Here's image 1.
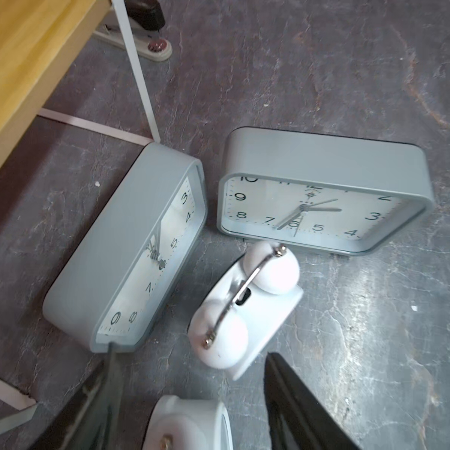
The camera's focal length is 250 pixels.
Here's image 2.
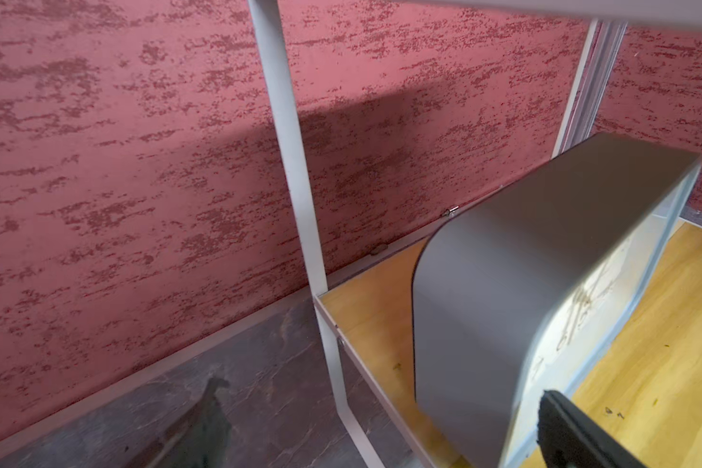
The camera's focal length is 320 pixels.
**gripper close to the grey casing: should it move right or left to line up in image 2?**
right

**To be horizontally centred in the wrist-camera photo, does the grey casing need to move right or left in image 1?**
right

